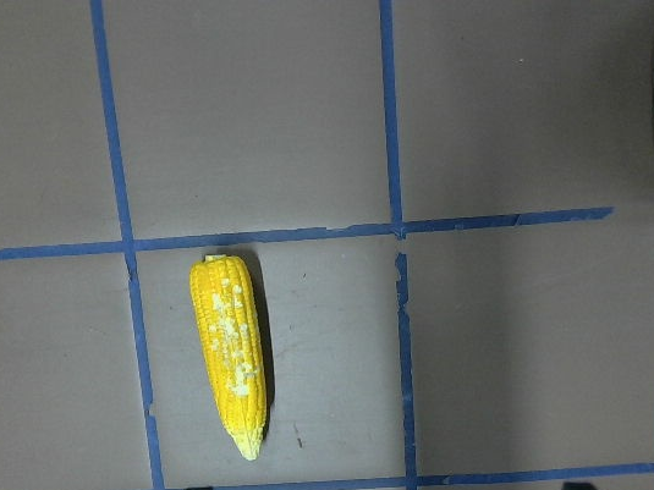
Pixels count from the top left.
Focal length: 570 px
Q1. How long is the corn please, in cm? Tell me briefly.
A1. Around 18.2 cm, longest side.

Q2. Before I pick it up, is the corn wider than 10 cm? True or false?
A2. False.

